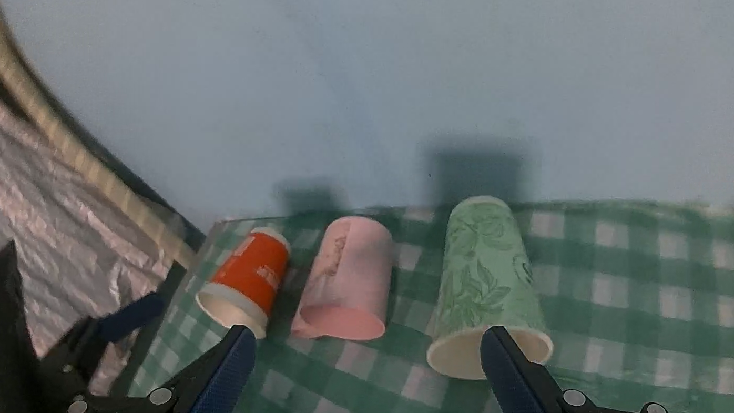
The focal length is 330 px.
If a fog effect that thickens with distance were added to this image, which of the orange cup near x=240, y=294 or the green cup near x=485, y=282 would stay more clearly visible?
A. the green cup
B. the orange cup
A. the green cup
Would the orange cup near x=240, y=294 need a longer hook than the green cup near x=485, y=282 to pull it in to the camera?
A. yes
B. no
A. yes
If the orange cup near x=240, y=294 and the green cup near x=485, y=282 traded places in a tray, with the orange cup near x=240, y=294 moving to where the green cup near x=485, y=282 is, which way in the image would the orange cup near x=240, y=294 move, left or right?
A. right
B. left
A. right
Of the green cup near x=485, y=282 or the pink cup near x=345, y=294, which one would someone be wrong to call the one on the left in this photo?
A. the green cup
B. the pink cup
A. the green cup
